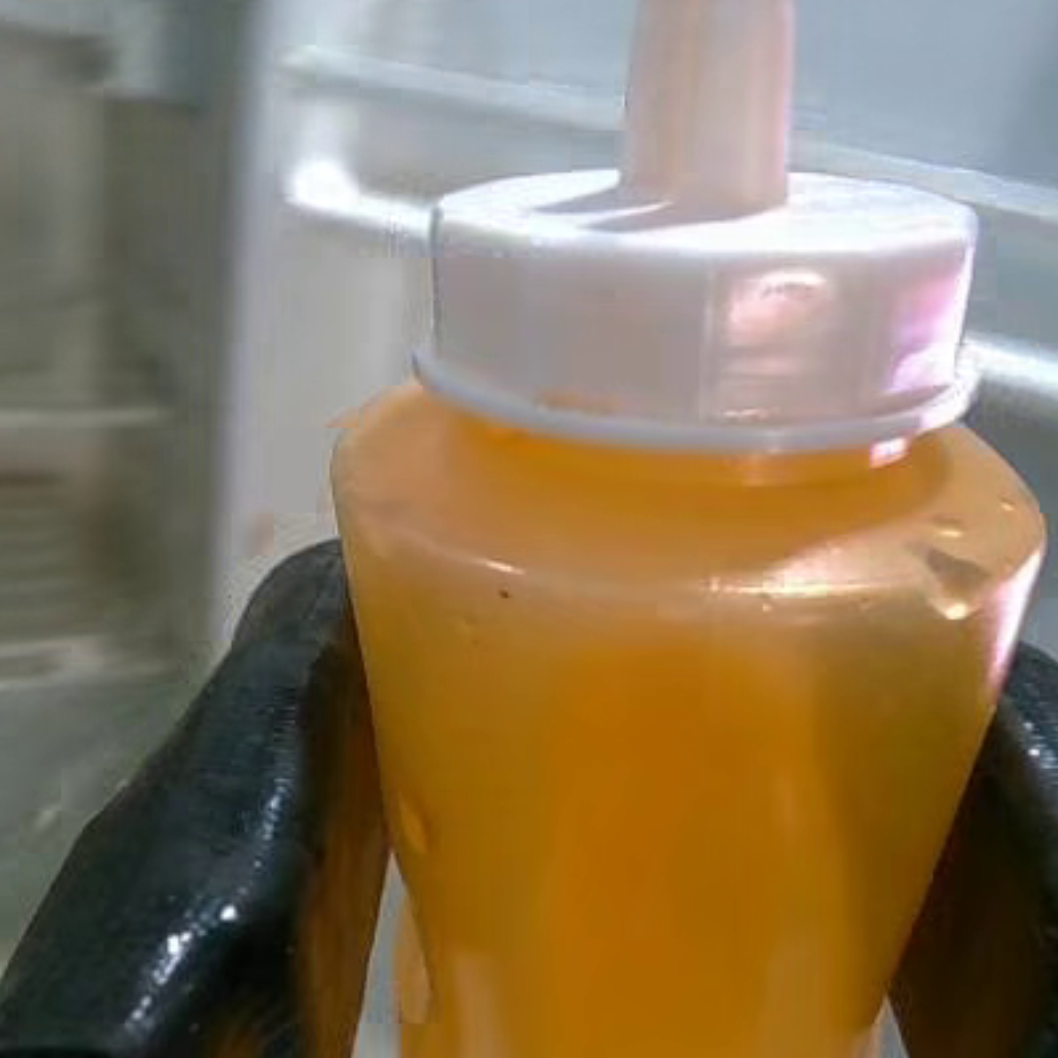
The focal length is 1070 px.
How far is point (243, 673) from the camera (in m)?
0.070
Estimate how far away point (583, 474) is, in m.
0.063
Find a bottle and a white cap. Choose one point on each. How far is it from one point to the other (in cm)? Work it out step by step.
Bottle: pixel (692, 556), depth ≈ 5.8 cm
White cap: pixel (697, 296), depth ≈ 5.8 cm
Gap across the image ≈ 1.4 cm
Depth gap = 5.8 - 5.8 = 0.0 cm
Total distance = sqrt(gap across the image^2 + depth gap^2) = sqrt(1.4^2 + 0.0^2) = 1.4 cm
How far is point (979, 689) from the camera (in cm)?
6.4
